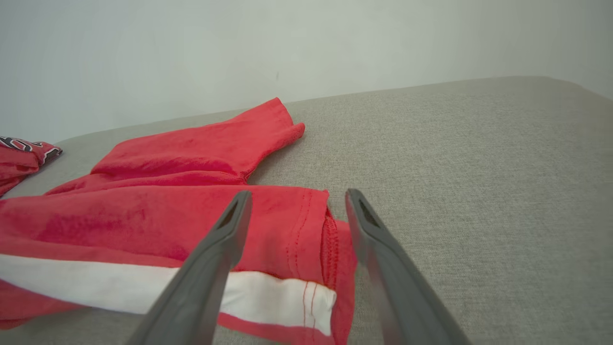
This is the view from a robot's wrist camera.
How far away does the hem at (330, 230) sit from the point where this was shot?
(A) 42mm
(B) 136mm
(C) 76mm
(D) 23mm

B

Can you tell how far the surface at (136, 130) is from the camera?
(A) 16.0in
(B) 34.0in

A

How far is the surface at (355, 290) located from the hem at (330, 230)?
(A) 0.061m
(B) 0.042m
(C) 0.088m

B

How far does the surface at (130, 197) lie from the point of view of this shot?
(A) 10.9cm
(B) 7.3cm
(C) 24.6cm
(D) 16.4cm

D

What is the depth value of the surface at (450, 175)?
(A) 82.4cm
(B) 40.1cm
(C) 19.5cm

C

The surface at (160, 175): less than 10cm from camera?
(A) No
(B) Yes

A

